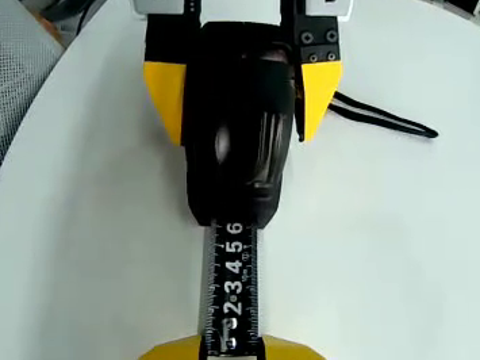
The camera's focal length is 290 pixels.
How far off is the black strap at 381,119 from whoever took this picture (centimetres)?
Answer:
18.4 cm
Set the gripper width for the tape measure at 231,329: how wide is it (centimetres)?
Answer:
2.2 cm
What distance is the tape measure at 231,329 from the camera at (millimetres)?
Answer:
115 mm
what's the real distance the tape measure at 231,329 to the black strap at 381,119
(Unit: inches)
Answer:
6.9 in
